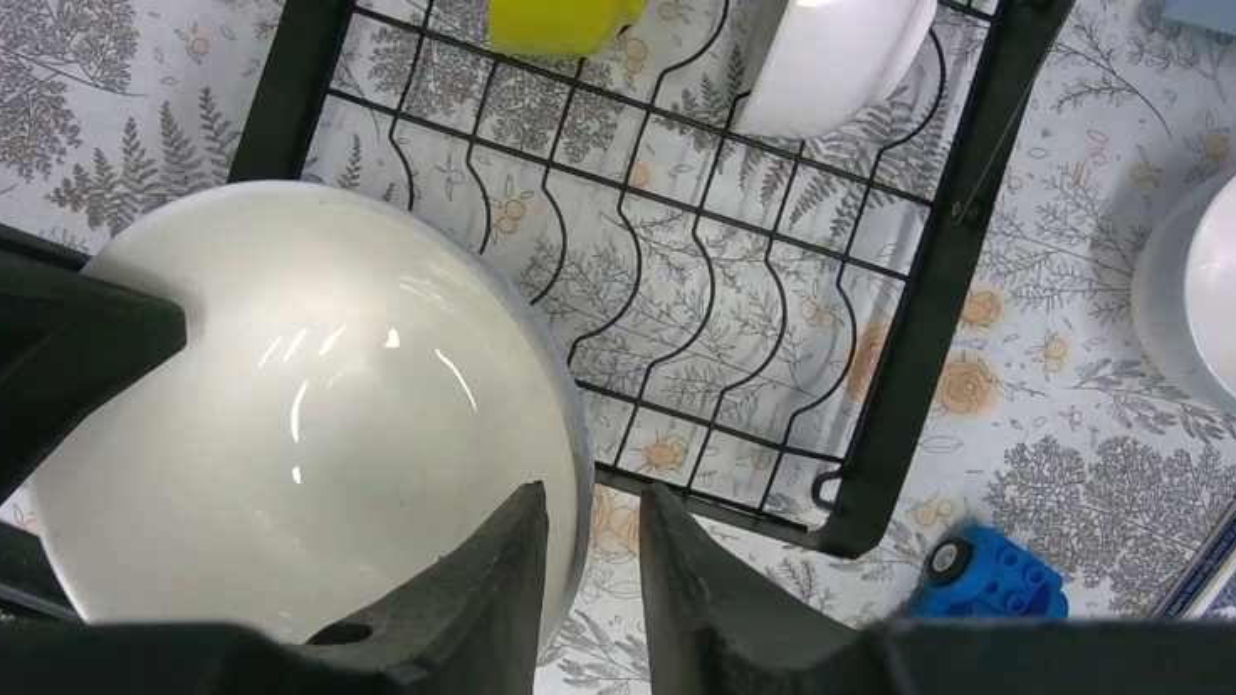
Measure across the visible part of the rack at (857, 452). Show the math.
Real size ≈ 28.7 cm
Opposite edges: (267, 59), (967, 284)
Size in the image = √((967 - 267)² + (284 - 59)²) = 735 px
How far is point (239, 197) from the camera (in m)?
0.136
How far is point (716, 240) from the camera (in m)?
0.351
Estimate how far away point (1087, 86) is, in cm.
35.8
